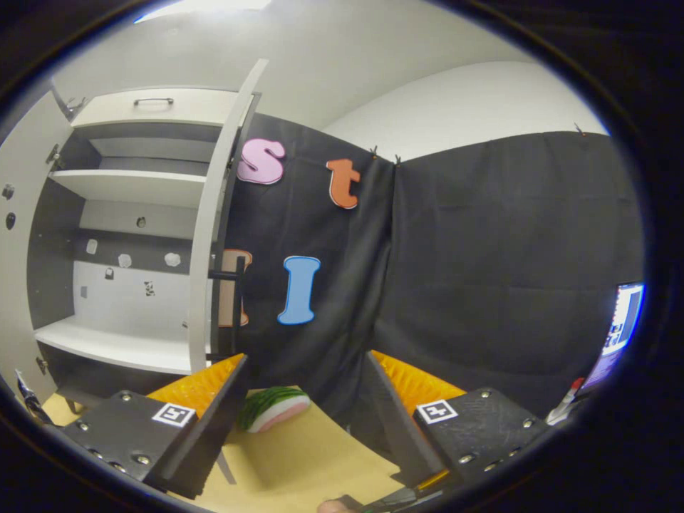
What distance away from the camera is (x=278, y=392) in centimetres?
73.3

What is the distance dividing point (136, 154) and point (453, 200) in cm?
116.6

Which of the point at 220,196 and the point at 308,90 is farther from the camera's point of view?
the point at 308,90

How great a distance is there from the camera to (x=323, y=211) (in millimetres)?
912

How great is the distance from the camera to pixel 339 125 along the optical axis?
1.974 meters

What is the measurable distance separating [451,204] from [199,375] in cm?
100.8

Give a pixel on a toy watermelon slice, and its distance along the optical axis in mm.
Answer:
(275,408), 635 mm

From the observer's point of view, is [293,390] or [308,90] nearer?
[293,390]

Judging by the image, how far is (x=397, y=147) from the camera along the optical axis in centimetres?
138.3

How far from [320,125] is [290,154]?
1.799m

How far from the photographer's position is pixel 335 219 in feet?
3.115

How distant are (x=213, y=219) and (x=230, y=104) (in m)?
0.443

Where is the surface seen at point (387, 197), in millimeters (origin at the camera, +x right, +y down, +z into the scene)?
(237, -335, 1095)

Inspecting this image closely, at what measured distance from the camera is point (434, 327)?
84.1cm

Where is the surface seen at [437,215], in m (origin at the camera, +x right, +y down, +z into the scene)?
(0.422, -0.200, 0.920)

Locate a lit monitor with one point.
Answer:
[621,316]

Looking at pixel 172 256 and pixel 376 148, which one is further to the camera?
pixel 376 148

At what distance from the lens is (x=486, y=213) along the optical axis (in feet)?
2.458

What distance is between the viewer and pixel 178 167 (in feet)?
1.663
